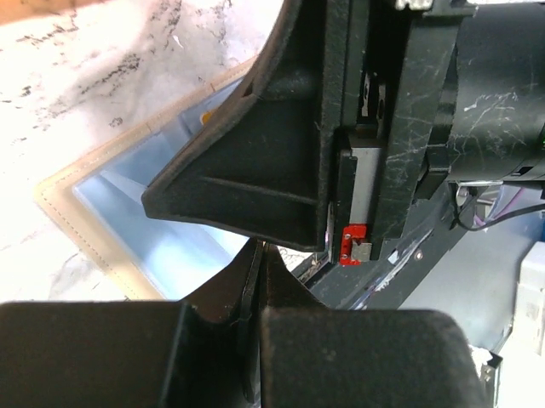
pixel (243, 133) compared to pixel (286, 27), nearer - Pixel (286, 27).
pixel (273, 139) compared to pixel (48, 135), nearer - Pixel (273, 139).
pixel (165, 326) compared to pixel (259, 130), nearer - Pixel (165, 326).
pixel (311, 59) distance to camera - 9.1 cm.
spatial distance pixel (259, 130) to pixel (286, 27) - 3.4 cm.
